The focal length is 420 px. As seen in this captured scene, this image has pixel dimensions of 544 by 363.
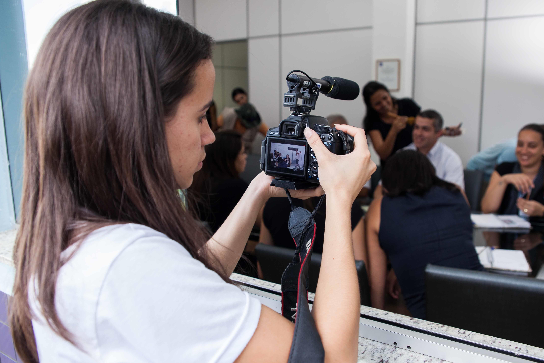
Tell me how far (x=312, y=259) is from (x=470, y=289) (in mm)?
480

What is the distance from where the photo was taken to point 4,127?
1.55 m

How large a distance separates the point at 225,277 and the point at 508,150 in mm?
2863

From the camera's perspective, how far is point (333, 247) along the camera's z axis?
0.60 metres

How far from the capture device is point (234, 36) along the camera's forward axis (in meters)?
4.98

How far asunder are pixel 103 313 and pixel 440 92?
12.5 feet

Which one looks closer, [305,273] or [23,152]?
[305,273]

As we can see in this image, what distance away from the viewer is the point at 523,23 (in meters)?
3.31

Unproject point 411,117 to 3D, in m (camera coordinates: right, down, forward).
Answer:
(0.94, -0.43, 2.80)

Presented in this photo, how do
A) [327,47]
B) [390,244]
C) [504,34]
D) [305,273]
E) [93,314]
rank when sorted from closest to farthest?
[93,314], [305,273], [390,244], [504,34], [327,47]

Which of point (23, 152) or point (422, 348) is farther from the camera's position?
point (23, 152)

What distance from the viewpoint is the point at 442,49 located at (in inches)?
146

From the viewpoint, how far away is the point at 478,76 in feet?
11.7

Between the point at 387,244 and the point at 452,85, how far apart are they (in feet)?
8.49

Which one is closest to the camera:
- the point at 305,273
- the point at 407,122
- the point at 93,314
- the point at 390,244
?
the point at 93,314

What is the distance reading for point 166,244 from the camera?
0.51 m

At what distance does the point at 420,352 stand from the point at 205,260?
1.43 ft

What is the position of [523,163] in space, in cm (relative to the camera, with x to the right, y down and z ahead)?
(147, -11, 240)

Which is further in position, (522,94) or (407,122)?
(522,94)

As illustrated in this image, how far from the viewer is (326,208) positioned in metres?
0.67

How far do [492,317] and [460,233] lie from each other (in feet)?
1.36

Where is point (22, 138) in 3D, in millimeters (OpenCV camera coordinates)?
(-377, -65, 667)

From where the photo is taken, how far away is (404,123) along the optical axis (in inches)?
102
